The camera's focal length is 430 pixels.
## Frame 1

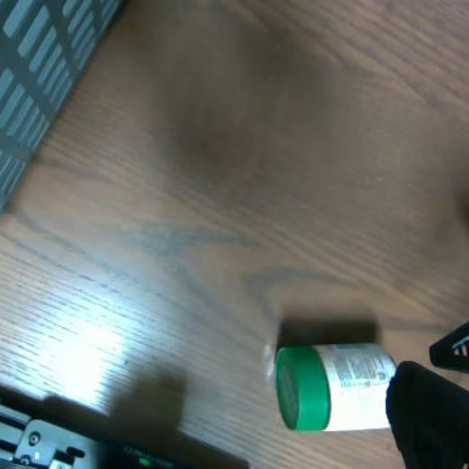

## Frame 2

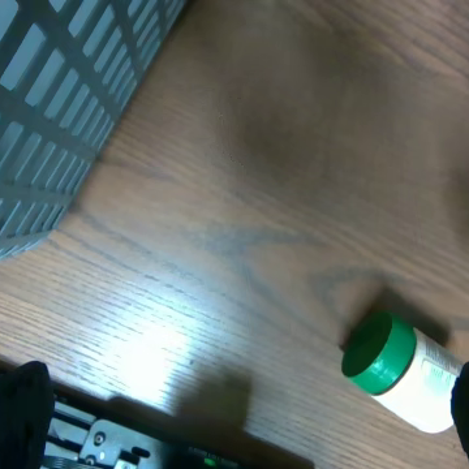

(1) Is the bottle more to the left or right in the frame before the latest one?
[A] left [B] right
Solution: B
